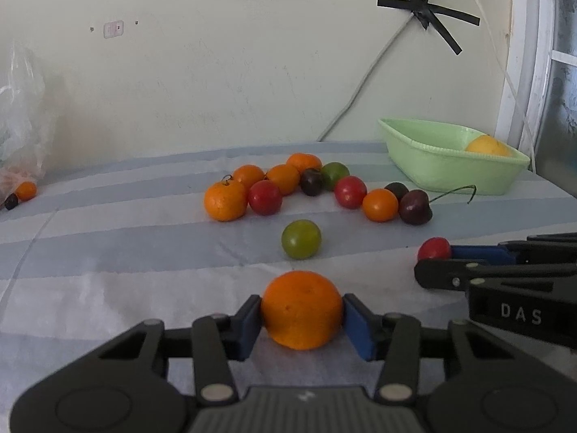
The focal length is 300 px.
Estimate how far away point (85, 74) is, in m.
0.32
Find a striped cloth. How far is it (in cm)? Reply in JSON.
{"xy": [96, 245], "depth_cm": 21.0}
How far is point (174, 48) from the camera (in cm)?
35.0
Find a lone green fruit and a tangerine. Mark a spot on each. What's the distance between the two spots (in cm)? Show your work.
Lone green fruit: at (301, 239), depth: about 19.8 cm
Tangerine: at (302, 310), depth: about 13.1 cm
Gap across the image: about 3.0 cm
Depth gap = 19.8 - 13.1 = 6.7 cm
Distance = sqrt(gap across the image^2 + depth gap^2) = sqrt(3.0^2 + 6.7^2) = 7.3 cm
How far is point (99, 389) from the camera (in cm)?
5.0
